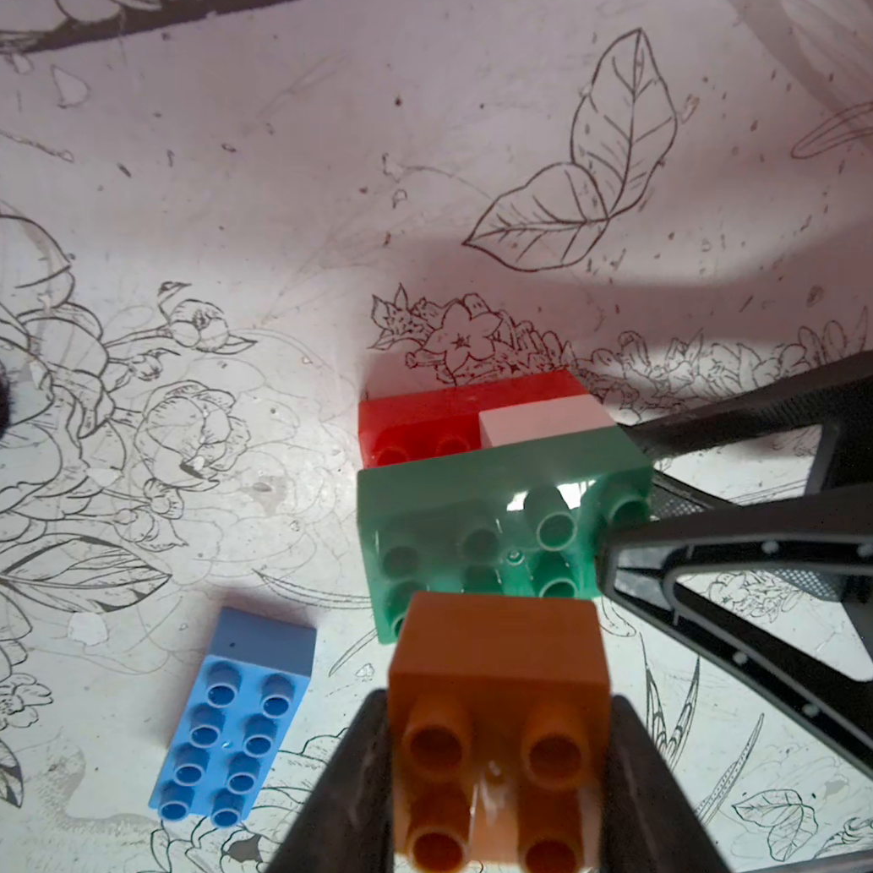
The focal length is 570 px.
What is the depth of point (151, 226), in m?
0.14
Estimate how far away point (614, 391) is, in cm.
18.0
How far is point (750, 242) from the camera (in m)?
0.17
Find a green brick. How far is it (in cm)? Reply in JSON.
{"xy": [489, 521], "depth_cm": 11.9}
